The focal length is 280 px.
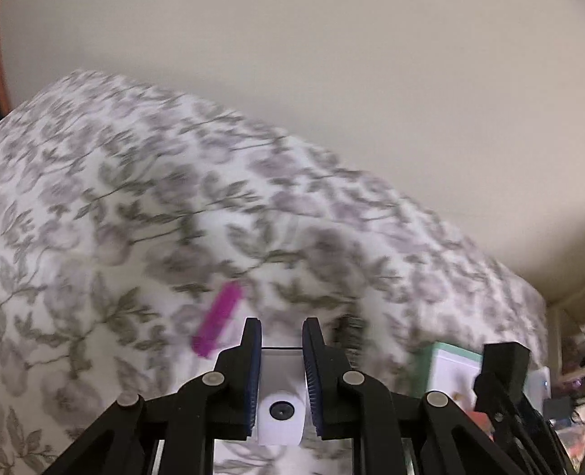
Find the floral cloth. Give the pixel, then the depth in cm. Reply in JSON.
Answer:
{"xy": [77, 225], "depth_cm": 25.3}

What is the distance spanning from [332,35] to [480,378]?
0.427m

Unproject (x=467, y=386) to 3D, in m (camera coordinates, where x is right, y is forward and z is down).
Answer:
(0.237, 0.276, 0.192)

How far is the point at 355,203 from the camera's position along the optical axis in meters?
0.385

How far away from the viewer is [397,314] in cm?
30.8

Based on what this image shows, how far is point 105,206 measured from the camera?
10.91 inches

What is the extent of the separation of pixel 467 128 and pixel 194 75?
46.7 centimetres

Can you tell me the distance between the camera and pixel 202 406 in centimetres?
5.8

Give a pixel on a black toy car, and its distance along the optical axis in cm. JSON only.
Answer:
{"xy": [348, 336], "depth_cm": 25.8}

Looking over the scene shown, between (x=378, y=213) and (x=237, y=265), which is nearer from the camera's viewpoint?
(x=237, y=265)

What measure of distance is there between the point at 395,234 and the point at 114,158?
409 mm

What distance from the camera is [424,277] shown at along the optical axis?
1.150 ft

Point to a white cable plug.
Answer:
[280, 410]

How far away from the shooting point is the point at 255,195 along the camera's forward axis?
34.5 cm

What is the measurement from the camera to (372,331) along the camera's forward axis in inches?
11.32

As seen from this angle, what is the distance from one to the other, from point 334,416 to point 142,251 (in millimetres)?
266

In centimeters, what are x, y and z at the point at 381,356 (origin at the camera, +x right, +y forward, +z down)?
(10.0, 27.4, 12.9)

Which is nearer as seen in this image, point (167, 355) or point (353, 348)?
point (167, 355)

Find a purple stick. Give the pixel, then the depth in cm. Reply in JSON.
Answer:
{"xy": [219, 320], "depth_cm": 24.3}

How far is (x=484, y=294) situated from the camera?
372mm

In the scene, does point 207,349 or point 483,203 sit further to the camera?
point 483,203
